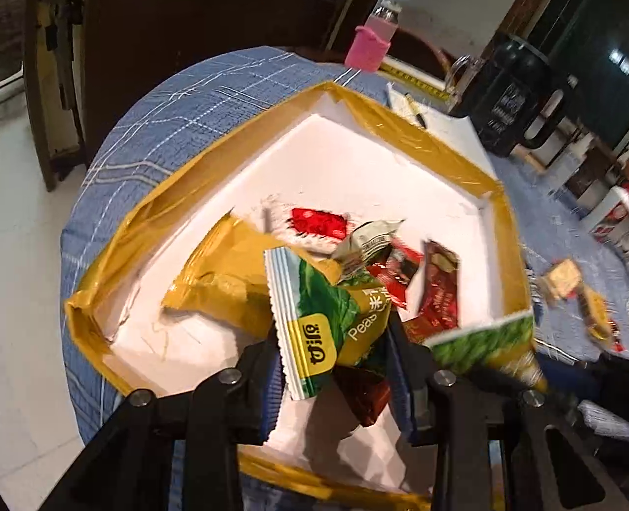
Of the green-and-yellow pea snack packet @ (318, 318) and the spot at pixel (237, 325), the lower depth value goes to the green-and-yellow pea snack packet @ (318, 318).
The spot at pixel (161, 39) lies at roughly eighty-one centimetres from the camera.
The distance from the camera to the spot at pixel (274, 135) comes out to twenty-four centimetres.
The additional distance from the camera to the spot at pixel (380, 41), beyond the spot at pixel (212, 89), is twenty-two centimetres.
The distance from the camera to the spot at pixel (139, 227) comes out to twelve centimetres.
The range from the camera to the spot at pixel (294, 404) is thirteen centimetres.
The actual distance between the green-and-yellow pea snack packet @ (318, 318) and the spot at pixel (237, 325) is close to six centimetres.
